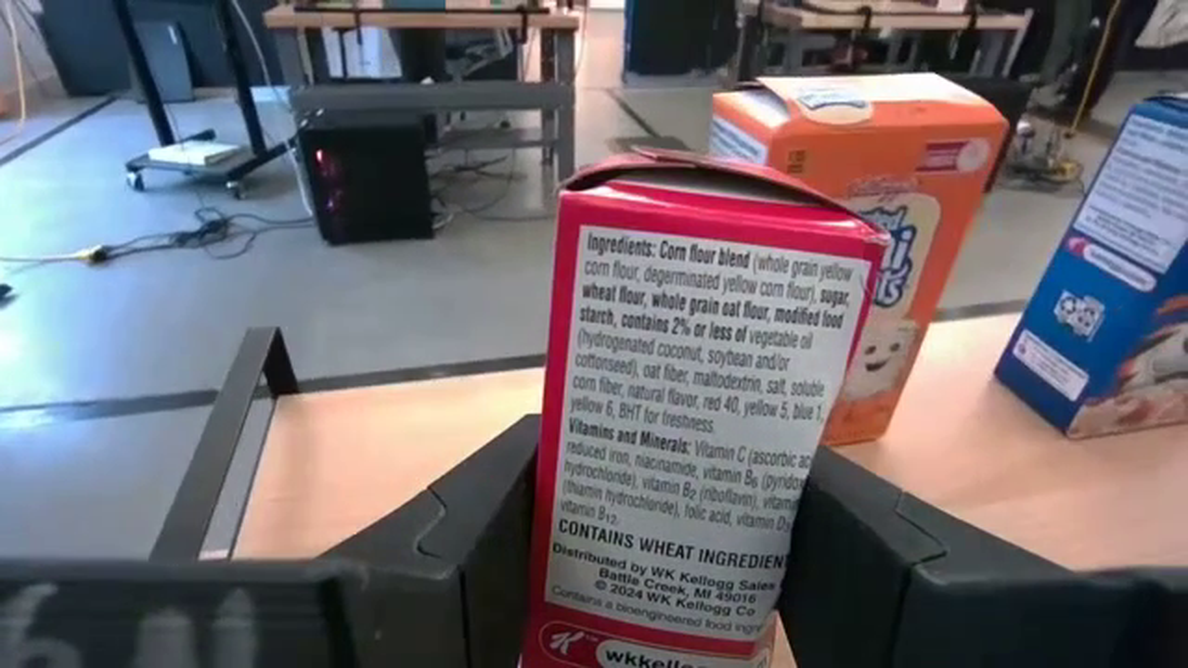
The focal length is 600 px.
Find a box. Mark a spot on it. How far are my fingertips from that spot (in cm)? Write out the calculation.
Where the fingertips would meet: at (653, 444), depth ~ 11.0 cm
Box: at (641, 555), depth ~ 8.4 cm
Ahead = object depth - fingertip depth = 8.4 - 11.0 = -2.6 cm
Right of the fingertips ~ -0.4 cm
Down from the fingertips ~ 1.1 cm
Straight-line distance = sqrt(ahead**2 + right**2 + down**2) = sqrt((-2.6)**2 + (-0.4)**2 + 1.1**2) = 2.9 cm
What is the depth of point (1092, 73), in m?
3.90
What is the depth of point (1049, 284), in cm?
23.4
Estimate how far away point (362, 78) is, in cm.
275.1
